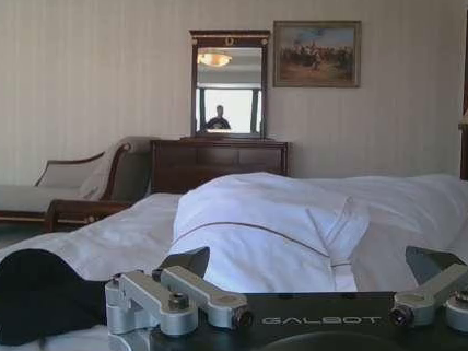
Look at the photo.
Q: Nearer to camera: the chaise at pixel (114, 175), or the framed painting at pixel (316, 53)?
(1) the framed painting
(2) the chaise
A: 2
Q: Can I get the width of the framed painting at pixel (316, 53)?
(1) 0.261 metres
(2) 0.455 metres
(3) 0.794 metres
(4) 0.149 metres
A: 3
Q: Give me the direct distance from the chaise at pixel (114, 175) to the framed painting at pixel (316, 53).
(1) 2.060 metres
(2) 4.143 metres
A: 1
